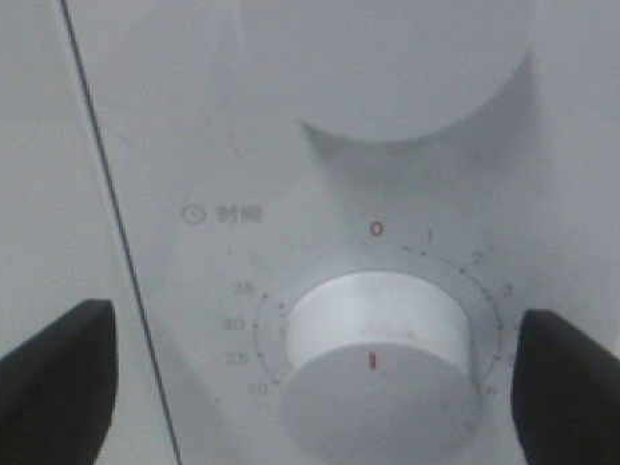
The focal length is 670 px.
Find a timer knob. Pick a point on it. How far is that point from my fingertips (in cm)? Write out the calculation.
Where the fingertips would meet: at (323, 351), depth ~ 12.0 cm
Timer knob: at (380, 392), depth ~ 11.7 cm
Forward = object depth - fingertip depth = 11.7 - 12.0 = -0.3 cm
Right of the fingertips ~ 1.0 cm
Down from the fingertips ~ 0.6 cm
Distance = sqrt(forward**2 + right**2 + down**2) = sqrt((-0.3)**2 + 1.0**2 + 0.6**2) = 1.2 cm
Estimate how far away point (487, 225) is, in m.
0.116
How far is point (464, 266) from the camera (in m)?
0.121
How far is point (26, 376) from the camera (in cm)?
8.9
